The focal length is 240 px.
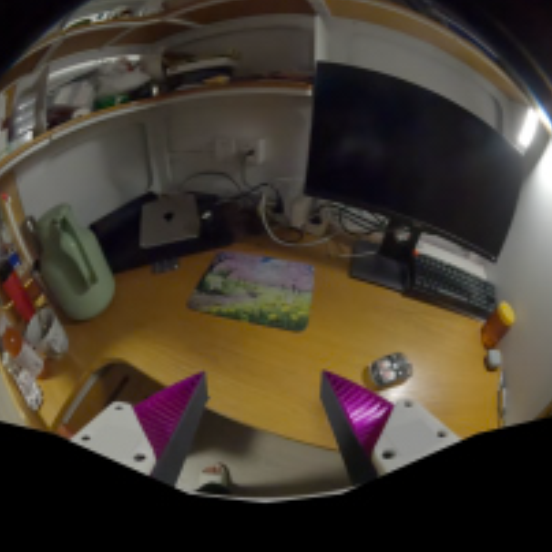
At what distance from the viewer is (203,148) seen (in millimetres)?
794

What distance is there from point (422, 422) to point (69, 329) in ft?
2.165

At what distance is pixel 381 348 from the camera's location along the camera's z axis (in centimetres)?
45.0

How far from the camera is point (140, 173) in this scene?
815 mm

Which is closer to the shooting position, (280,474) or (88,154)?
(88,154)

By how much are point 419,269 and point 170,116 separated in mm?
1019

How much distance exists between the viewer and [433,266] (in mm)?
563

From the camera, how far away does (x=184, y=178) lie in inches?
35.55

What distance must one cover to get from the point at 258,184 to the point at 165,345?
0.642 meters

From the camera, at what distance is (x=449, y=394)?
0.356m

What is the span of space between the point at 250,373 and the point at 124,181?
85.3cm

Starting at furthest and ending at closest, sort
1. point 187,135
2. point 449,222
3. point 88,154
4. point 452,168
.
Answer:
point 187,135 → point 88,154 → point 449,222 → point 452,168

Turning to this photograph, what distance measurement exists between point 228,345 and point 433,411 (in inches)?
17.37

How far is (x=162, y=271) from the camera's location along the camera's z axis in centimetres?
57.7

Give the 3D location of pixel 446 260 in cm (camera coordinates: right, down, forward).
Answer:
(54.0, -5.4, 61.0)

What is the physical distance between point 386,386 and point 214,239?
562 mm

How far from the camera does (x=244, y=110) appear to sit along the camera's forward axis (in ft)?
2.165

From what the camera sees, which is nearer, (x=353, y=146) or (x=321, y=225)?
(x=353, y=146)

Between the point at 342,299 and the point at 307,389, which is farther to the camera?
the point at 342,299

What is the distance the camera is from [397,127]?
366 millimetres

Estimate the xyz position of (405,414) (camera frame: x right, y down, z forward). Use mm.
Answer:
(61, 63, 84)

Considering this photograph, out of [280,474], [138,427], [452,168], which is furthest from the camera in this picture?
[280,474]

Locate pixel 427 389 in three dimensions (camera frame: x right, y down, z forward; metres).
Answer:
(0.315, 0.227, 0.373)
